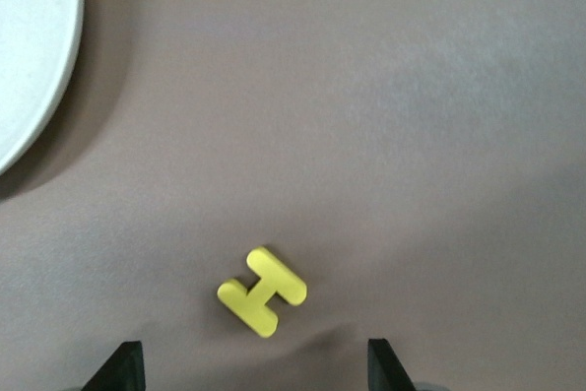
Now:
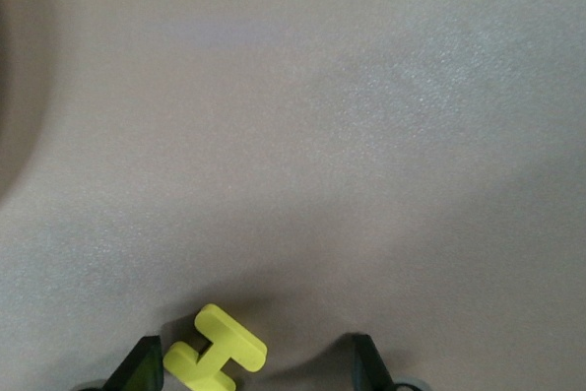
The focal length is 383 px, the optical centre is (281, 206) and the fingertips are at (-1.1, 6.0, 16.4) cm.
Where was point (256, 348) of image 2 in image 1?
[298, 285]
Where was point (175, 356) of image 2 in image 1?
[228, 290]
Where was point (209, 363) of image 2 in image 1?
[257, 296]
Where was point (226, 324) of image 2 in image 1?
[273, 263]
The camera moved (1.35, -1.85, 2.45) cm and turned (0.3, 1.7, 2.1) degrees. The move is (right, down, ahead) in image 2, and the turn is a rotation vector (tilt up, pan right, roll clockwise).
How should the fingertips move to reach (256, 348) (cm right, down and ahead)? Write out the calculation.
In image 1: (298, 285)
Lens distortion: small
Without the rotation = (298, 285) rotated by (-0.3, -1.7, -2.1) degrees = (290, 287)
Disparity in y = 287 - 348 = -61 px
Pixels from centre = 287 - 206 = 81 px
Depth = (focal length * move down - pixels from centre * move ahead) / disparity = (383 * (-1.85) - 81 * 2.45) / (-61) = (-708.55 - 198.45) / (-61) = -907 / (-61) = 14.9 cm
Right of the camera = (x - centre x) * depth / focal length = (256 - 281) * 14.9 / 383 = -1.0 cm
Down from the camera = (y - centre y) * depth / focal length = (348 - 206) * 14.9 / 383 = 5.5 cm
Offset = (right, down, depth) - fingertips = (-1.0, 5.5, 14.9) - (-1.1, 6.0, 16.4) = (0.1, -0.5, -1.5) cm
Between the fingers? yes
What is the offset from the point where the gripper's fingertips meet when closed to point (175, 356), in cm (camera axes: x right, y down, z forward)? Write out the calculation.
In image 1: (228, 290)
Lens distortion: small
Without the rotation = (228, 290) rotated by (-0.3, -1.7, -2.1) degrees = (219, 295)
Disparity in y = 295 - 356 = -61 px
Pixels from centre = 295 - 206 = 89 px
Depth = (focal length * move down - pixels from centre * move ahead) / disparity = (383 * (-1.85) - 89 * 2.45) / (-61) = (-708.55 - 218.05) / (-61) = -926.6 / (-61) = 15.2 cm
Right of the camera = (x - centre x) * depth / focal length = (175 - 281) * 15.2 / 383 = -4.2 cm
Down from the camera = (y - centre y) * depth / focal length = (356 - 206) * 15.2 / 383 = 6.0 cm
Offset = (right, down, depth) - fingertips = (-4.2, 6.0, 15.2) - (-1.1, 6.0, 16.4) = (-3.1, 0.0, -1.2) cm
Between the fingers? maybe
